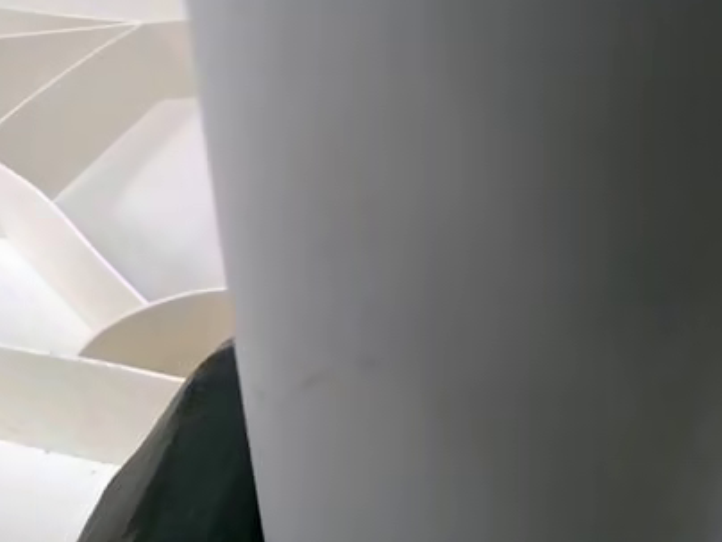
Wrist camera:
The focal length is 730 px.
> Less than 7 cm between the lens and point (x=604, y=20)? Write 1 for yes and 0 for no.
1
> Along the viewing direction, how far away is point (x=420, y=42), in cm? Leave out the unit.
4.4
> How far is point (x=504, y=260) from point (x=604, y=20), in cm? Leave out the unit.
1.7
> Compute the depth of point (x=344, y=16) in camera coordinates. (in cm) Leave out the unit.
4.5
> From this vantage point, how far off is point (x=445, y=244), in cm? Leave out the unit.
5.0
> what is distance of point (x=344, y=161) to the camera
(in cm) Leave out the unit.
5.0
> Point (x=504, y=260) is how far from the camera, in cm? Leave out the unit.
4.9
